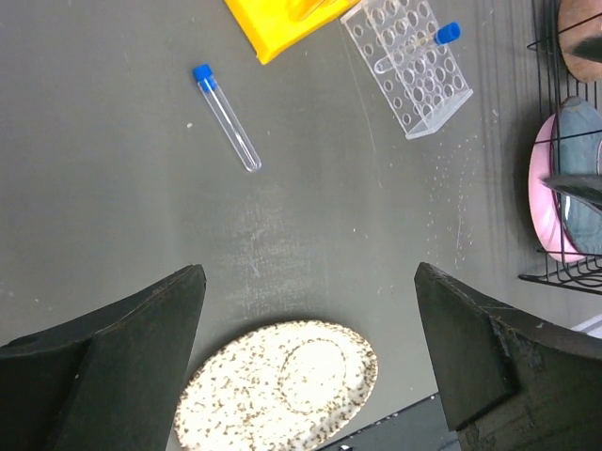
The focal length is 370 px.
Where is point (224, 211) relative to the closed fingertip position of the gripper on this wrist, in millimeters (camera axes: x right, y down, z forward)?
(-63, -30, 132)

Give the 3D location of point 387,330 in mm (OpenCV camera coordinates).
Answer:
(81, 104, 365)

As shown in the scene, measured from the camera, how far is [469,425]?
9.7cm

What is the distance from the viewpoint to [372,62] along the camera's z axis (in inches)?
13.76

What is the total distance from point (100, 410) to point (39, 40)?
242 mm

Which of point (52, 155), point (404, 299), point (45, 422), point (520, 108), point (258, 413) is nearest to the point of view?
point (45, 422)

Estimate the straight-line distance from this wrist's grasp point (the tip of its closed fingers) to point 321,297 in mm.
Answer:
183

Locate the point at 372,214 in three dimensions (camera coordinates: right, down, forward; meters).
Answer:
(0.063, -0.011, 0.353)

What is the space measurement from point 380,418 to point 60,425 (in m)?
0.354

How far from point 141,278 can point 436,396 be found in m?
0.332

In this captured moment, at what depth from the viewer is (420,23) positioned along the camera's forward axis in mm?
341

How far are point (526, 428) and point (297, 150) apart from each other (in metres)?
0.266

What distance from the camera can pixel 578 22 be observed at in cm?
45.0

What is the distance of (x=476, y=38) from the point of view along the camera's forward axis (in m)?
0.429

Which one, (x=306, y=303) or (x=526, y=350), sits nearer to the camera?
(x=526, y=350)

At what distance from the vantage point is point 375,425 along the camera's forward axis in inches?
14.06

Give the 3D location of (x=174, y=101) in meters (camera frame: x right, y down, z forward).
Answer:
(-0.094, -0.089, 0.262)

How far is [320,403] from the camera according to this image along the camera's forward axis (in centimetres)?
32.0

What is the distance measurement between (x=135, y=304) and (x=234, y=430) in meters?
0.227

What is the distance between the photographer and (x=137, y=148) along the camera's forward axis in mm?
250

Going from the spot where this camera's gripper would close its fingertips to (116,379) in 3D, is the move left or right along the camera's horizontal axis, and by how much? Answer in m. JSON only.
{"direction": "left", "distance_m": 0.044}

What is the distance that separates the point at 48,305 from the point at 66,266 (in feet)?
0.085

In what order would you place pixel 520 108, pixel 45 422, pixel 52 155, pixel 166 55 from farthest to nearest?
pixel 520 108
pixel 166 55
pixel 52 155
pixel 45 422

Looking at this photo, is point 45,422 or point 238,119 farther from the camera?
point 238,119

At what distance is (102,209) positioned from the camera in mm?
240

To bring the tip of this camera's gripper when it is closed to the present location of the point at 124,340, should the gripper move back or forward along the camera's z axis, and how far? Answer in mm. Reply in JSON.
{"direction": "back", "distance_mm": 62}

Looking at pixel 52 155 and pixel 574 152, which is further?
pixel 574 152
